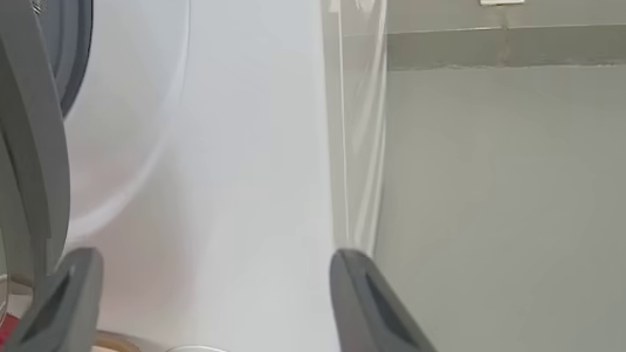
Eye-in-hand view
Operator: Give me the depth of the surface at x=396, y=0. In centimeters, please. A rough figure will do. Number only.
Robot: 100
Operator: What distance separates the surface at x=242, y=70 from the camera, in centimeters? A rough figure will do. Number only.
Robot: 28
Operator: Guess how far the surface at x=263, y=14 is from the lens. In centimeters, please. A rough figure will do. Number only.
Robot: 26
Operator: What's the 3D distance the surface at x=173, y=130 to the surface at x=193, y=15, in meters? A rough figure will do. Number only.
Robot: 0.07
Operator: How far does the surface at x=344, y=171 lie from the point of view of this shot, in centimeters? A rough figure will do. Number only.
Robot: 34
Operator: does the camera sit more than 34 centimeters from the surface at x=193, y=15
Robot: no
